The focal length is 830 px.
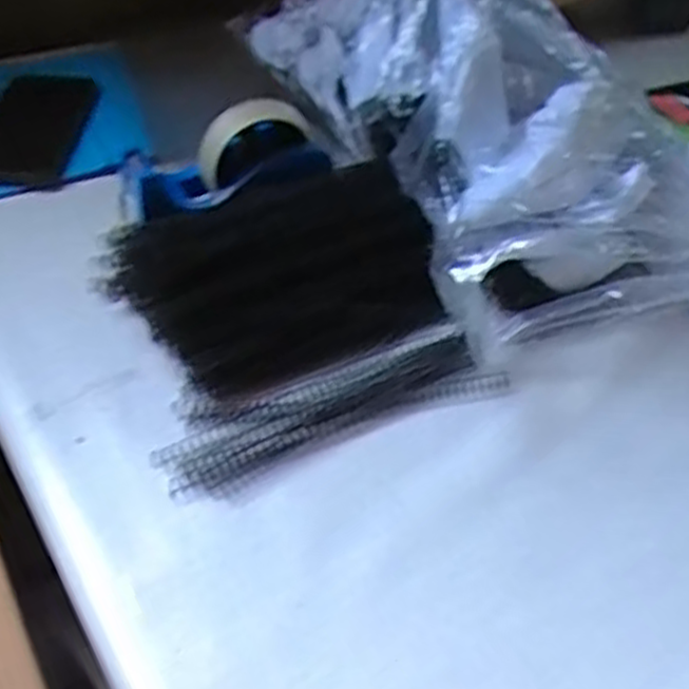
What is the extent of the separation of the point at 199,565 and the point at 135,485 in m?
0.07

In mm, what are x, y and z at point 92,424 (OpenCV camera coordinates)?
(-159, 51, 530)

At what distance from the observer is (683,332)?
61.7 cm

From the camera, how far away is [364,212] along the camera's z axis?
0.61 meters

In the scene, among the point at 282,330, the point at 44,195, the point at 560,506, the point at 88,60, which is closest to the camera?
the point at 560,506

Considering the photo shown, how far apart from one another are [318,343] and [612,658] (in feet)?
0.89

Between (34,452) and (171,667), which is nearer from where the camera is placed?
(171,667)

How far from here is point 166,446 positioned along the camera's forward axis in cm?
51.2

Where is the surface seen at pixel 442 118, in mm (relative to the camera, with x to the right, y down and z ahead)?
(67, -155, 567)

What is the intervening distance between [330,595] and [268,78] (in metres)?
0.52

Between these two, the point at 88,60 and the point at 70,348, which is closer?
the point at 70,348

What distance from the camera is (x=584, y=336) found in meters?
0.60

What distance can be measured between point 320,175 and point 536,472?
26.8 centimetres

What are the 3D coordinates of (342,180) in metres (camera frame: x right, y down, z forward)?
(-0.001, -0.121, 0.615)

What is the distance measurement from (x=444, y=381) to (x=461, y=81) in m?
0.21

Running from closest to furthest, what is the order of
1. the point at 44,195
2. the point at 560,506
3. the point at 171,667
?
1. the point at 171,667
2. the point at 560,506
3. the point at 44,195

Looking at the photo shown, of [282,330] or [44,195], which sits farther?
[44,195]

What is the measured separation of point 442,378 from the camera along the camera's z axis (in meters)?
0.57

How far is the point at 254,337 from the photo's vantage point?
0.56 meters

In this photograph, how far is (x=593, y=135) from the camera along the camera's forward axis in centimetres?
54.2

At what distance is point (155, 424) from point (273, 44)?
417 millimetres

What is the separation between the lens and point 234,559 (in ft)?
1.52

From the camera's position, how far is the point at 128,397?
0.55 meters
